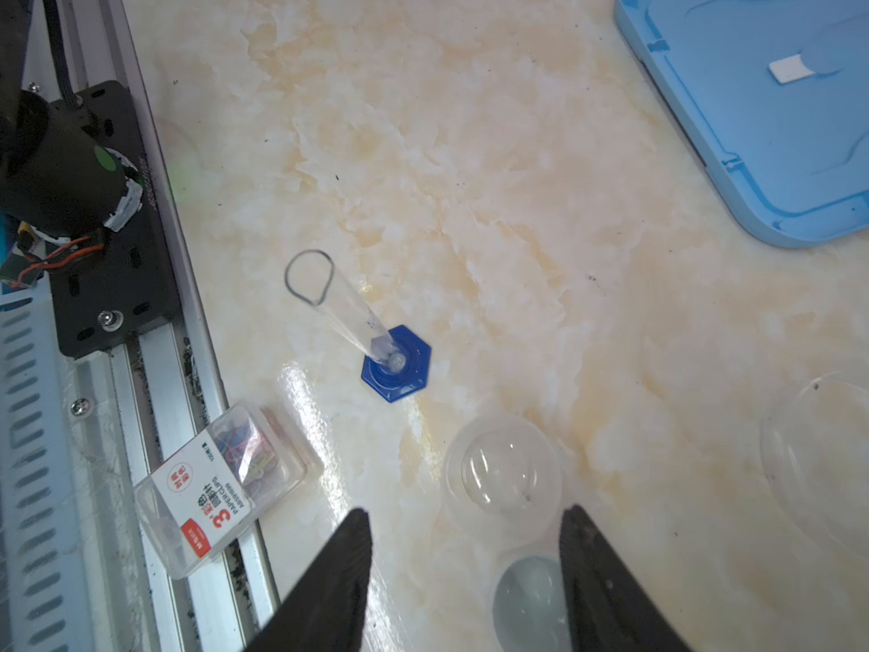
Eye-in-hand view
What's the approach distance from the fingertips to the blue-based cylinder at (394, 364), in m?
~0.126 meters

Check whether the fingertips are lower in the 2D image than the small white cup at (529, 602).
no

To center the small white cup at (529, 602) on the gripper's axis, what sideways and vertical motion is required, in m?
right by 0.033 meters and down by 0.106 meters

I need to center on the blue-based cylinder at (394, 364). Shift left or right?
left

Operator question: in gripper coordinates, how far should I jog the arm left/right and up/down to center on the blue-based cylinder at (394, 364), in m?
left by 0.037 meters and down by 0.039 meters

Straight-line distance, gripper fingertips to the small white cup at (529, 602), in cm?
~11.8 centimeters

